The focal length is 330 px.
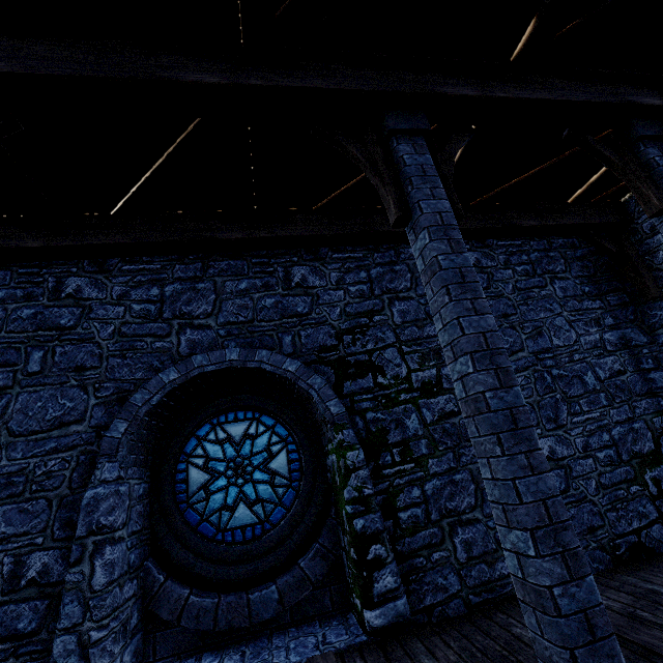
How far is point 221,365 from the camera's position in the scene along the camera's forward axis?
4934 mm

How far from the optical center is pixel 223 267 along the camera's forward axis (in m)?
5.69

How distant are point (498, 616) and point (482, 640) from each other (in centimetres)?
57

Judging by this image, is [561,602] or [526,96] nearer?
[561,602]

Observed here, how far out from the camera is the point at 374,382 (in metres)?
5.29

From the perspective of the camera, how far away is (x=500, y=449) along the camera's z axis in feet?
7.72

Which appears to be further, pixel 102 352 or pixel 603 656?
pixel 102 352

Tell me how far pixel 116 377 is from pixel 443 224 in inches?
186

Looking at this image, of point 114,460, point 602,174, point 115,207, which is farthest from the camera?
point 602,174

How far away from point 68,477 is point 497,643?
5.35 metres

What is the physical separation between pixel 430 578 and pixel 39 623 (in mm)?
4558

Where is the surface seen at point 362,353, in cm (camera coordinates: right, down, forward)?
(50, 37, 546)

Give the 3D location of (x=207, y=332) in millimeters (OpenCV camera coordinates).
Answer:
(-1943, 8, 5203)

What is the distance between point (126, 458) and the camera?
4.40m

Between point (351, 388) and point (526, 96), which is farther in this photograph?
point (351, 388)

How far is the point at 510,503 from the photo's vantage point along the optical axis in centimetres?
227

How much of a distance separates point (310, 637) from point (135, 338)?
4.76m

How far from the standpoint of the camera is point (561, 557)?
2.11 meters

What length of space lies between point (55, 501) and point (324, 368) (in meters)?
3.81

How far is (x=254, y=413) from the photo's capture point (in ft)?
19.4

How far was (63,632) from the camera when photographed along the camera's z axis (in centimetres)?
345

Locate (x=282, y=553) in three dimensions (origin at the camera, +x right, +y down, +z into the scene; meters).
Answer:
(-0.75, 3.40, 5.07)

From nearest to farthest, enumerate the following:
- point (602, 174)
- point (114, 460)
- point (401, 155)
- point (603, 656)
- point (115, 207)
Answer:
1. point (603, 656)
2. point (401, 155)
3. point (114, 460)
4. point (115, 207)
5. point (602, 174)
